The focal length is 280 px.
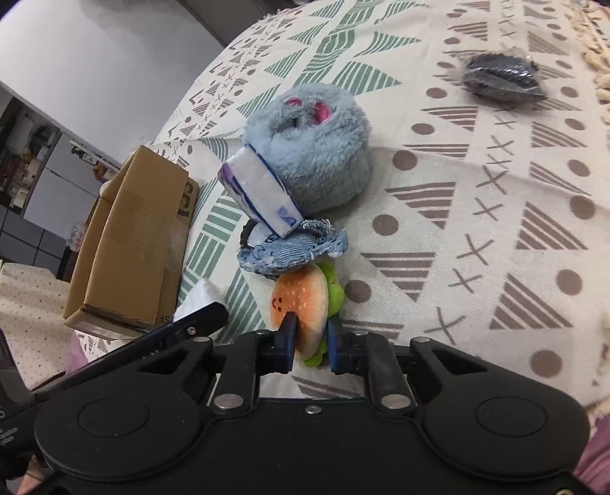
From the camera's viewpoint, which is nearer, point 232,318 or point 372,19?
point 232,318

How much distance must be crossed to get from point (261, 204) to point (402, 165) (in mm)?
101

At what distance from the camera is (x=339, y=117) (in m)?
0.154

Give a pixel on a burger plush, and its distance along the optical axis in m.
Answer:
(305, 301), 0.135 m

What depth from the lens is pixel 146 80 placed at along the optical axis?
1.114 m

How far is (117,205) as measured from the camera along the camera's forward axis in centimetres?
23.4

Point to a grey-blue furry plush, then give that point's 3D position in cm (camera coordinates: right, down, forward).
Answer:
(317, 160), at (0.2, -5.1, 15.4)

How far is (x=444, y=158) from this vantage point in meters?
0.165

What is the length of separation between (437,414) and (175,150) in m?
0.496

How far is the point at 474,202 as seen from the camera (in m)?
0.153

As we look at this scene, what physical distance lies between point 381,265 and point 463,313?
0.060 m

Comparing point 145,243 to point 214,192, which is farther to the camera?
point 214,192

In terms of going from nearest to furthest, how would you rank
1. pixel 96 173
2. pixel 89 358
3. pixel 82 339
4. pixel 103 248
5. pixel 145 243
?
pixel 103 248 → pixel 145 243 → pixel 89 358 → pixel 82 339 → pixel 96 173

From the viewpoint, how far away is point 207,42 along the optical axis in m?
1.269

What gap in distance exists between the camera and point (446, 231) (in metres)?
0.159

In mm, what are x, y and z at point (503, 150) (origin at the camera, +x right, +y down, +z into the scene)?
(132, -69, 156)

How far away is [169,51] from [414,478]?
5.830ft

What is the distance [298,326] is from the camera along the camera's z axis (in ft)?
0.426

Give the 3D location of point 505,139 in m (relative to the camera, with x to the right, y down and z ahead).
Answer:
(0.139, -0.081, 0.159)
